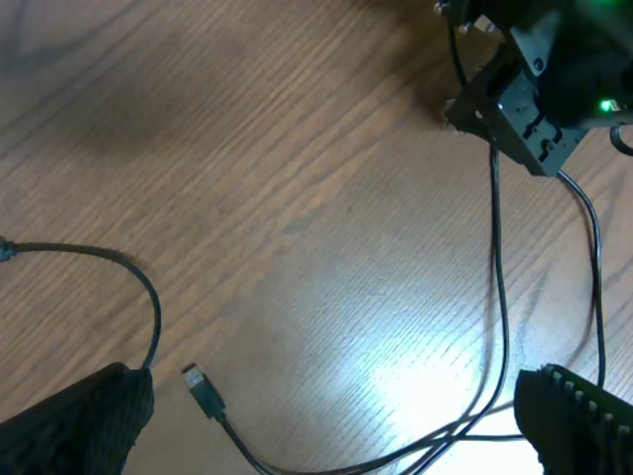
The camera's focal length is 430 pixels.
Input: If I'm looking through this camera, how far away is the spot at pixel x=226, y=214, in mm? Format: JSON
Output: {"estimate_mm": 340}
Input: What depth would a depth sensor at the camera report for the spot at pixel x=273, y=203, in mm? Format: JSON
Output: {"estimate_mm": 343}
Input: depth of the spot at pixel x=336, y=334
Use mm. Format: JSON
Output: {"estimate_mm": 346}
Input: i need the depth for the spot at pixel x=540, y=60
Use mm. Format: JSON
Output: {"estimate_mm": 232}
Input: Please verify whether the lens is less than 600 mm from the spot at pixel x=422, y=442. Format: JSON
Output: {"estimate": true}
Input: Estimate how far from the lens the spot at pixel x=318, y=127 is. Use mm. Format: JSON
Output: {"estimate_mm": 347}
Input: Straight-line distance, the spot at pixel x=422, y=442 to the spot at pixel x=540, y=60, in mm? Format: JSON
Output: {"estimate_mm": 297}
Input: What depth would a depth sensor at the camera report for the spot at pixel x=388, y=293, in mm? Format: JSON
Output: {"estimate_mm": 350}
